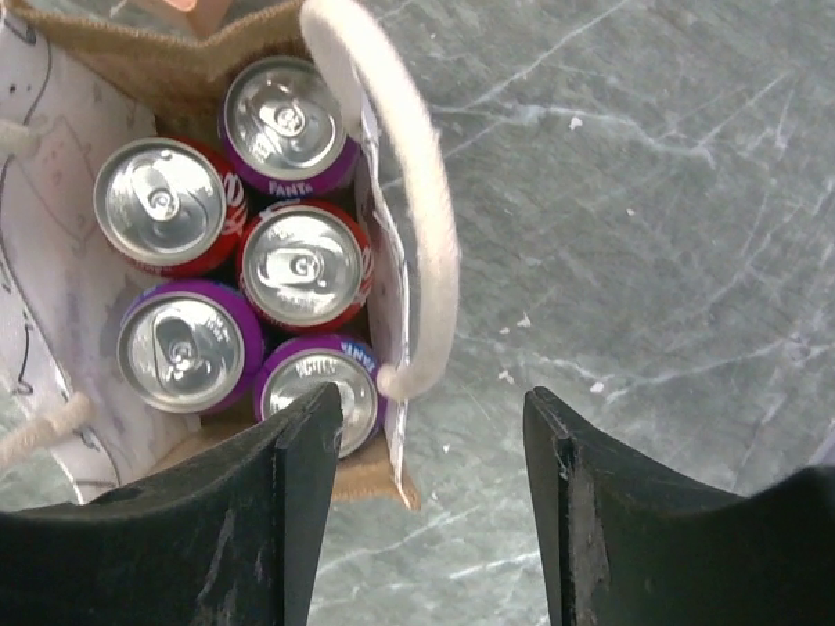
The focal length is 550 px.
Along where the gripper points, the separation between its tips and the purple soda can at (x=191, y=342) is 0.068 m.
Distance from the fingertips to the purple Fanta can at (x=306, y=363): 0.126 m.
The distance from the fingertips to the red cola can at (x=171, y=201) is 0.166 m.
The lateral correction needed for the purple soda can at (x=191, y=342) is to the left.
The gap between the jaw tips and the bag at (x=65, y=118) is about 0.214 m.
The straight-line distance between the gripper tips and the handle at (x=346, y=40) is 0.089 m.
